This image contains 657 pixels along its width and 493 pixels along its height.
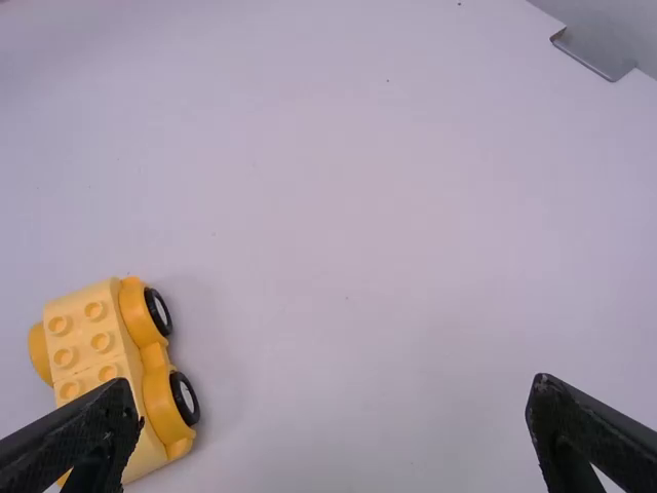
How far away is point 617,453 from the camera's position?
0.215 ft

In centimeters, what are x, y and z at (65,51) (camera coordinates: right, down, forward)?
(-21.6, -16.3, 32.5)

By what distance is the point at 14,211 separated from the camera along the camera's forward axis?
0.847 ft

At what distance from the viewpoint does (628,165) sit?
10.98 inches

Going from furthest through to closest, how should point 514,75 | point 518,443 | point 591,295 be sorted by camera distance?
1. point 514,75
2. point 591,295
3. point 518,443

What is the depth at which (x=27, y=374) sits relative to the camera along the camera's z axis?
0.213 meters

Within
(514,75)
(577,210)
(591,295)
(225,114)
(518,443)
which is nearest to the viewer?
(518,443)

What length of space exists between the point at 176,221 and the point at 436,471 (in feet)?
0.674

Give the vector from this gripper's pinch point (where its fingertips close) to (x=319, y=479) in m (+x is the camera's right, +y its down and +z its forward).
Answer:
(-0.006, 0.075, 0.098)

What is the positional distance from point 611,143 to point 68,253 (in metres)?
0.375

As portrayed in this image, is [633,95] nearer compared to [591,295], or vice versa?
[591,295]

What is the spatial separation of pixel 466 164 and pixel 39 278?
0.281m

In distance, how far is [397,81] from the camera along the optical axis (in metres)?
0.313

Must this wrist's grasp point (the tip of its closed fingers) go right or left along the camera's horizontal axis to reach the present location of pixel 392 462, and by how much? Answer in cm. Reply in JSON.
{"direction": "right", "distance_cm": 3.0}

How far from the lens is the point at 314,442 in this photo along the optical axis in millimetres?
200

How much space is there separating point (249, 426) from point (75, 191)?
19.2 centimetres

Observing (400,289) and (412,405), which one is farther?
(400,289)

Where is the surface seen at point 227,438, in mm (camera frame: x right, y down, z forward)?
(-51, 93, 200)

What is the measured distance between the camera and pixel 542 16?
35.3 cm

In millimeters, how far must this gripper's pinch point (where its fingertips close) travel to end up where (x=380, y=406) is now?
124

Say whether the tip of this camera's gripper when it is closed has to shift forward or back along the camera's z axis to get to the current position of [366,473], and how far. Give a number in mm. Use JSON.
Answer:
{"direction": "forward", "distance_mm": 99}

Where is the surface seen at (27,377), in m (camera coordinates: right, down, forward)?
(-0.161, 0.067, 0.212)

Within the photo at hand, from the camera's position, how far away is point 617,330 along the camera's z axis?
226 millimetres

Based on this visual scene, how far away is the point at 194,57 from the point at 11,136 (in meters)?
0.145

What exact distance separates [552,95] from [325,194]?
19.9 centimetres

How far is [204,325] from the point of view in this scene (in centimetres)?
22.6

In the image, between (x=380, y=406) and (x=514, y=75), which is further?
(x=514, y=75)
